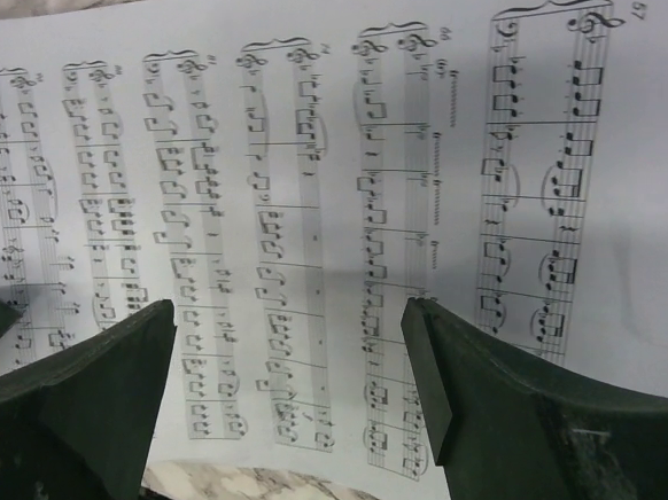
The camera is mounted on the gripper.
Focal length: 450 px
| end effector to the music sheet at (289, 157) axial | 5.6 cm |
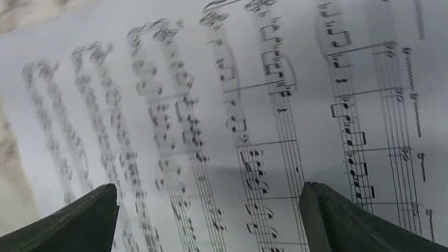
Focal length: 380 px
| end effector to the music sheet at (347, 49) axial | 2.9 cm |
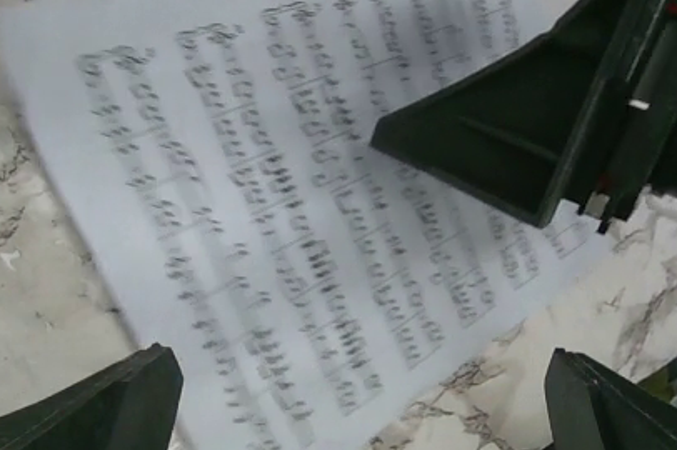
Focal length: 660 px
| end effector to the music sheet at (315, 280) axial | 10.6 cm |
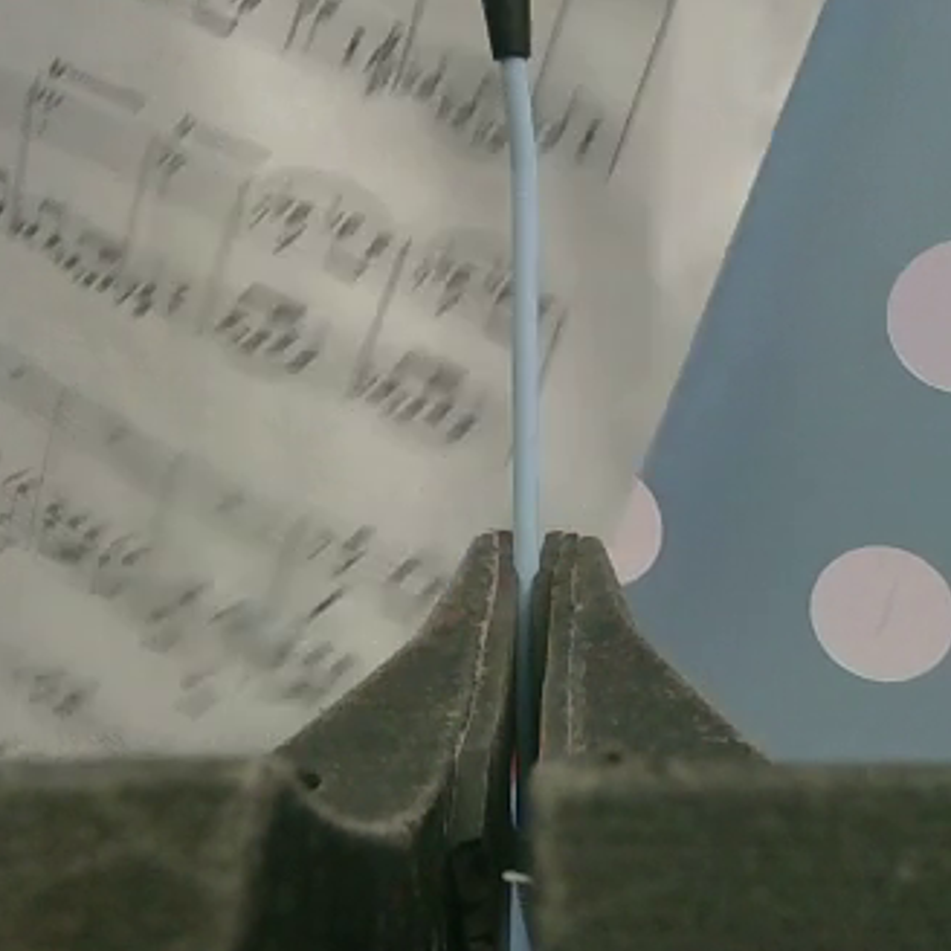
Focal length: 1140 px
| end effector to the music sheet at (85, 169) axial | 5.1 cm |
